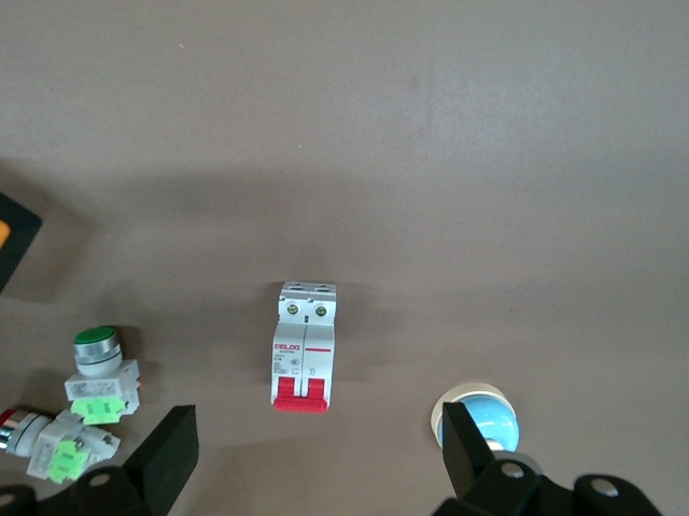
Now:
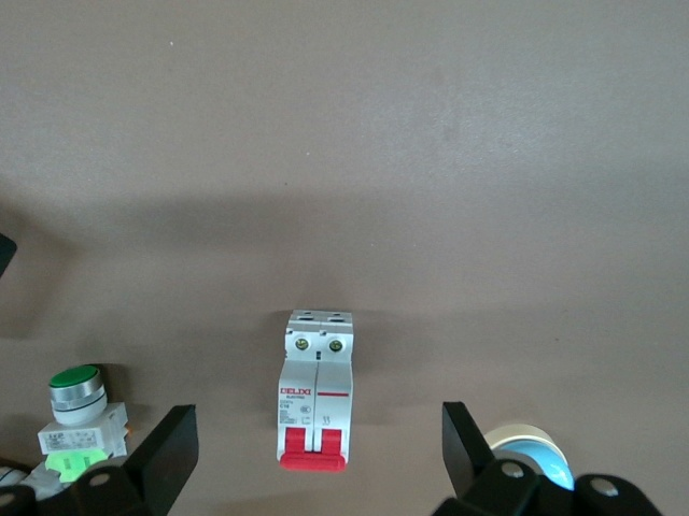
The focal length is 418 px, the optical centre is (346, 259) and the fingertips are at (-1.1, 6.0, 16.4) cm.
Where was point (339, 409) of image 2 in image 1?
[323, 362]
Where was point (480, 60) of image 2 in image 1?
[451, 68]
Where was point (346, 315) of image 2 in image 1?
[330, 286]
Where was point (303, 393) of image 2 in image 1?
[293, 349]
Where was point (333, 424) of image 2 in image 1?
[317, 374]
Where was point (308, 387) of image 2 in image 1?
[298, 344]
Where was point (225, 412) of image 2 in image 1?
[225, 368]
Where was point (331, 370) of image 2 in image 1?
[316, 331]
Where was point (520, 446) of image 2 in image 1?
[476, 400]
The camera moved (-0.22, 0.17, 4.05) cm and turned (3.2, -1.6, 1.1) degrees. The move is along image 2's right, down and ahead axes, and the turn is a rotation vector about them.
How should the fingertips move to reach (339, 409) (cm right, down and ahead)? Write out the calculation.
Match in image 1: (323, 362)
Lens distortion: small
Corrected for the turn = (323, 362) rotated by (-3.2, 1.6, -1.1) degrees = (337, 387)
Shift in y = 387 - 409 = -22 px
Pixels from centre = 387 - 259 = 128 px
Depth = (focal length × move down - pixels from centre × move ahead) / shift = (418 × 0.17 - 128 × 4.05) / (-22) = (71.06 - 518.4) / (-22) = -447.34 / (-22) = 20.3 cm
Right of the camera = (x - centre x) × depth / focal length = (339 - 346) × 20.3 / 418 = -0.3 cm
Down from the camera = (y - centre y) × depth / focal length = (409 - 259) × 20.3 / 418 = 7.3 cm
Offset = (right, down, depth) - fingertips = (-0.3, 7.3, 20.3) - (-1.1, 6.0, 16.4) = (0.8, 1.3, 3.9) cm
Between the fingers? no
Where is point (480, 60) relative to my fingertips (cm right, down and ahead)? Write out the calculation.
Match in image 1: (451, 68)
Lens distortion: small
Corrected for the turn = (451, 68) rotated by (-3.2, 1.6, -1.1) degrees = (457, 92)
Shift in y = 92 - 60 = 32 px
Pixels from centre = 92 - 259 = -167 px
Depth = (focal length × move down - pixels from centre × move ahead) / shift = (418 × 0.17 - (-167) × 4.05) / 32 = (71.06 - (-676.35)) / 32 = 747.41 / 32 = 23.4 cm
Right of the camera = (x - centre x) × depth / focal length = (480 - 346) × 23.4 / 418 = 7.5 cm
Down from the camera = (y - centre y) × depth / focal length = (60 - 259) × 23.4 / 418 = -11.1 cm
Offset = (right, down, depth) - fingertips = (7.5, -11.1, 23.4) - (-1.1, 6.0, 16.4) = (8.6, -17.1, 7.0) cm
Between the fingers? no
